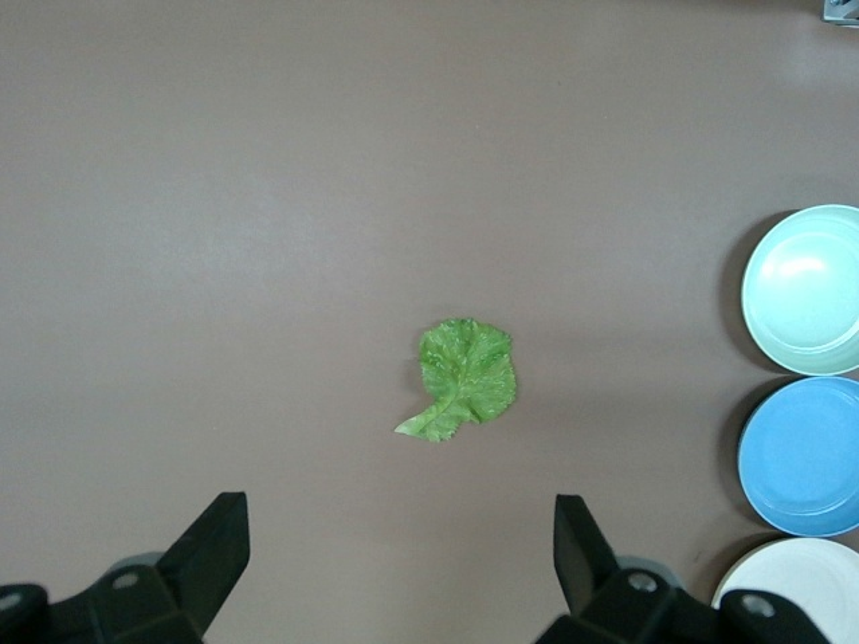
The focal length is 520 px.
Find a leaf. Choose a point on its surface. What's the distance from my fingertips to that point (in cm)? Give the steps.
Where the fingertips would meet: at (401, 524), depth: about 16.4 cm
Leaf: at (466, 368), depth: about 60.9 cm
Ahead = object depth - fingertip depth = 60.9 - 16.4 = 44.5 cm
Right of the fingertips: about 4.8 cm
Down from the fingertips: about -1.5 cm
Straight-line distance = sqrt(ahead^2 + right^2 + down^2) = sqrt(44.5^2 + 4.8^2 + (-1.5)^2) = 44.8 cm
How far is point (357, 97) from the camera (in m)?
0.59
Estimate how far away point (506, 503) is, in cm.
63.8
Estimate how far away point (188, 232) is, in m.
0.60
